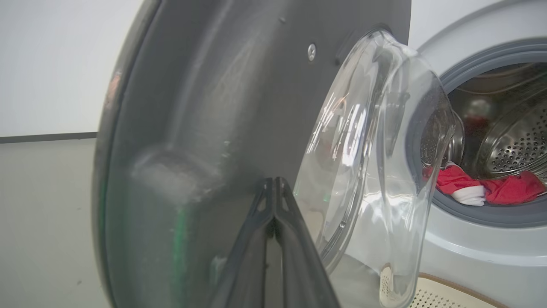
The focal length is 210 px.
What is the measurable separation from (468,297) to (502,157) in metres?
0.418

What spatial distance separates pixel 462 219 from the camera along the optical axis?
439mm

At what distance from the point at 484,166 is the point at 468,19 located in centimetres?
54.7

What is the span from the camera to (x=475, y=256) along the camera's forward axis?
42.9 cm

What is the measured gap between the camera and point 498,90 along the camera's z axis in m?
0.567

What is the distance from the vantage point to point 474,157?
650 mm

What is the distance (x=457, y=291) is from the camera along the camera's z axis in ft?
1.478

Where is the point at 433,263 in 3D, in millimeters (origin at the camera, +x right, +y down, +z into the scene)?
(390, 279, 484)

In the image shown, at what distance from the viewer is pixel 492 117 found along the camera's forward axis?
60.3cm

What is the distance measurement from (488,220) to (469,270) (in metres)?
0.126

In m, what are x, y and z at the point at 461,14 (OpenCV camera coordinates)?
(0.300, -0.212, 0.311)

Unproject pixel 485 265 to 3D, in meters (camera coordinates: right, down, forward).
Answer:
(0.459, 0.254, 0.418)

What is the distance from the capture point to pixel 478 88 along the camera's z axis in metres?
0.592

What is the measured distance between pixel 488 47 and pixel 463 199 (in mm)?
317

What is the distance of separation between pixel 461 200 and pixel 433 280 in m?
0.204

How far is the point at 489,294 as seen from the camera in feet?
1.398

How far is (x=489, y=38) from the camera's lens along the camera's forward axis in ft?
1.020
